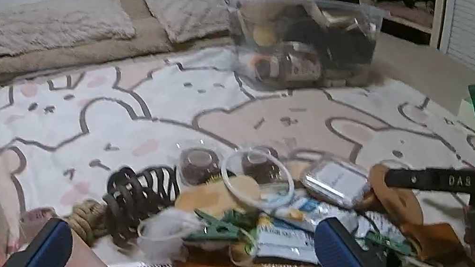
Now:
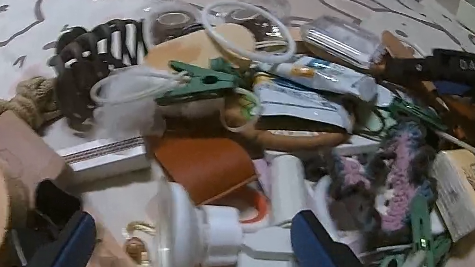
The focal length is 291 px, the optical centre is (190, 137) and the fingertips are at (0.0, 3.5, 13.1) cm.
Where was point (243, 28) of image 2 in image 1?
[252, 180]
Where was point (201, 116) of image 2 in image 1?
[214, 249]
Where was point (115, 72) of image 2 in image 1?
[155, 214]
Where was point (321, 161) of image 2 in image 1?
out of view
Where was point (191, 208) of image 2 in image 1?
out of view
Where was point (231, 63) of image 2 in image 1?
[240, 209]
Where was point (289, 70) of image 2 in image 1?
[284, 214]
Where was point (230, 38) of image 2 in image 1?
[241, 189]
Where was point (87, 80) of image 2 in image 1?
[131, 210]
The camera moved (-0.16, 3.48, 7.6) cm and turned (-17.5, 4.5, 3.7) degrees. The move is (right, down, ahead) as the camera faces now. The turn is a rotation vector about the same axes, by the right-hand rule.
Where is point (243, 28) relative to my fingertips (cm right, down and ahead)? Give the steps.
Same point in image 1: (252, 180)
Lens distortion: too large to triangulate
Depth ≈ 20.9 cm
Right of the camera ≈ 4.0 cm
Down from the camera ≈ -8.4 cm
Offset = (right, down, depth) - fingertips = (4.0, -8.4, 20.9) - (0.0, 3.5, 13.1) = (4.0, -11.9, 7.8) cm
Is that point where the fingertips would close? no
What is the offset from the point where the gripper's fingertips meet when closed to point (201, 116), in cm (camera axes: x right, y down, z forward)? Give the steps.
Same point in image 1: (214, 249)
Lens distortion: too large to triangulate
Depth ≈ 18.6 cm
Right of the camera = (x - centre x) × depth / focal length = (201 - 190) × 18.6 / 291 = 0.7 cm
Down from the camera = (y - centre y) × depth / focal length = (116 - 137) × 18.6 / 291 = -1.3 cm
Offset = (right, down, depth) - fingertips = (0.7, -1.3, 18.6) - (0.0, 3.5, 13.1) = (0.7, -4.8, 5.5) cm
Is that point where the fingertips would close? no
